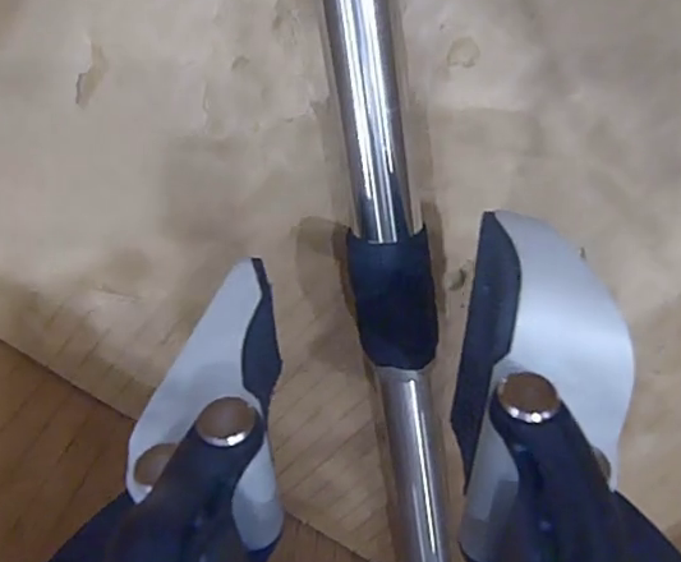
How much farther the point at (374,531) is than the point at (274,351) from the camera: 3.6 inches.
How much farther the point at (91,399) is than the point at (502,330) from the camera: 3.5 inches.
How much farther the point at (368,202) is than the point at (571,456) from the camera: 2.2 inches.
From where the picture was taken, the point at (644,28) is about 5.0 inches away.
